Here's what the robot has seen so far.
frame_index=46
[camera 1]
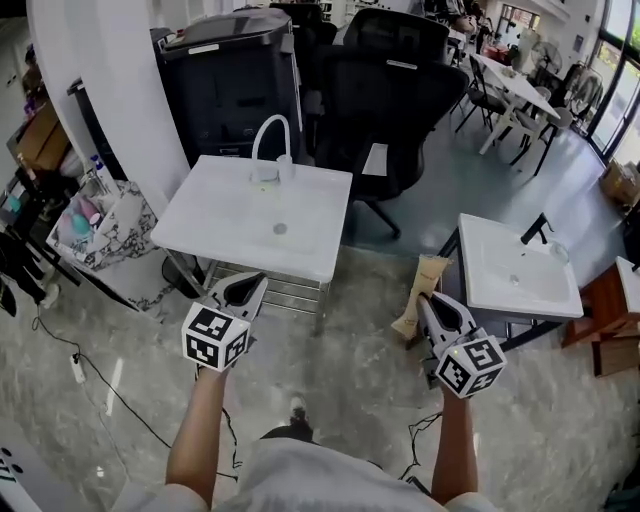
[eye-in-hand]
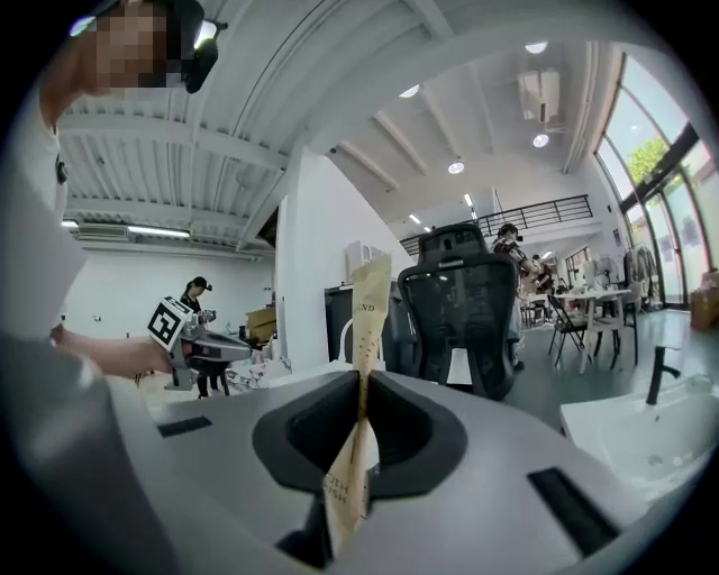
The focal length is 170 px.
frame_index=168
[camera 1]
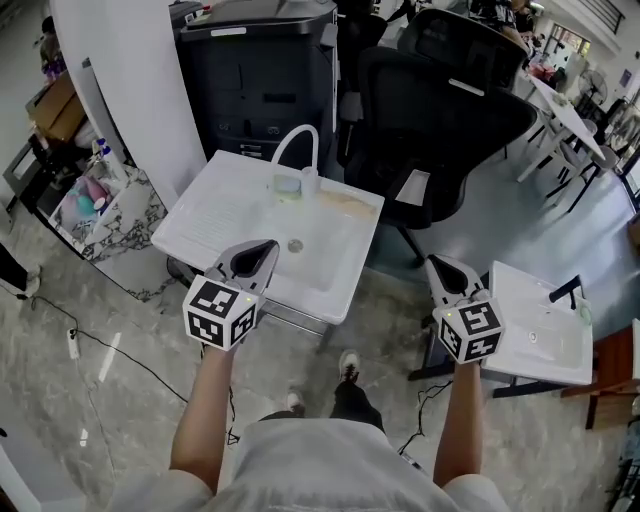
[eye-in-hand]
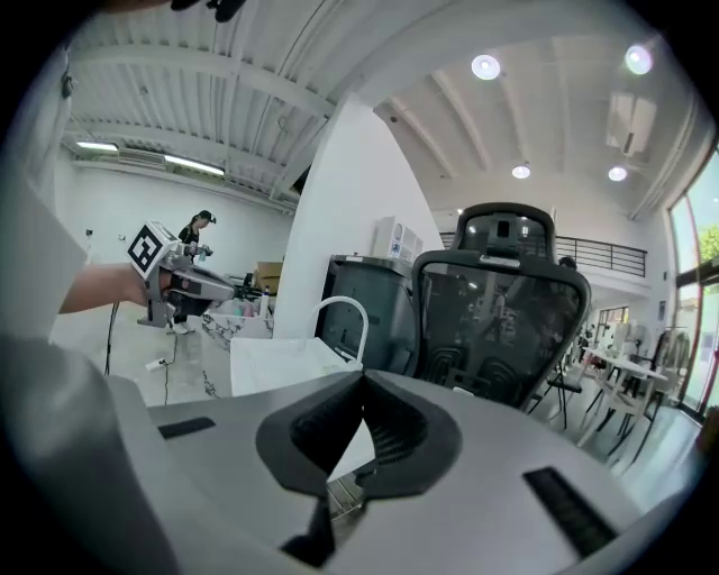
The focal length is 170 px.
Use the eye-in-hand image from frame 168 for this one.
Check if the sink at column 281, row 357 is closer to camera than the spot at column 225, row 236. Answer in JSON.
{"answer": true}
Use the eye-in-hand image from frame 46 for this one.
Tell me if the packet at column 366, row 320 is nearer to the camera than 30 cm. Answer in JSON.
{"answer": true}
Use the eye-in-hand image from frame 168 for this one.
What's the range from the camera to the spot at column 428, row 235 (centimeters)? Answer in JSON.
{"answer_cm": 328}
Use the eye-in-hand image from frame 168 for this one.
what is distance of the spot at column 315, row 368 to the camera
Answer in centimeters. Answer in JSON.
{"answer_cm": 68}
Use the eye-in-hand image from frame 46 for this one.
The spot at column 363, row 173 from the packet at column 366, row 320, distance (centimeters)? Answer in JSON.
{"answer_cm": 662}
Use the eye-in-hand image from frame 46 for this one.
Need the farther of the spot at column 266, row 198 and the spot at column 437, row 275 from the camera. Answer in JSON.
{"answer": "spot at column 266, row 198"}
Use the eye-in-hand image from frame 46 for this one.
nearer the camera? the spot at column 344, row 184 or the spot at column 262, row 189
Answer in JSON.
{"answer": "spot at column 262, row 189"}
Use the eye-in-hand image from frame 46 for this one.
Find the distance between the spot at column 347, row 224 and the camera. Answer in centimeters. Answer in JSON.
{"answer_cm": 279}
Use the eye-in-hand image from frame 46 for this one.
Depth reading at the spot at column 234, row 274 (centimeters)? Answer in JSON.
{"answer_cm": 360}
